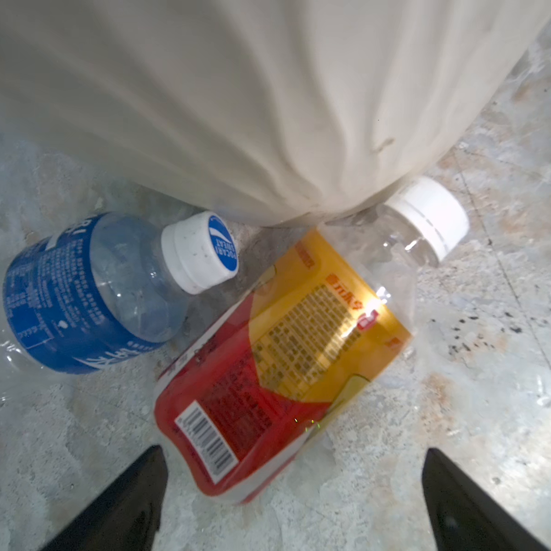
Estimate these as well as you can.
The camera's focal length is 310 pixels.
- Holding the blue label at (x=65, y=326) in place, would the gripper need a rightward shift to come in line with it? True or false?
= false
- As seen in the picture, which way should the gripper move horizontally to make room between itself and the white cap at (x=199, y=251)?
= right
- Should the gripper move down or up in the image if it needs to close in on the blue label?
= up
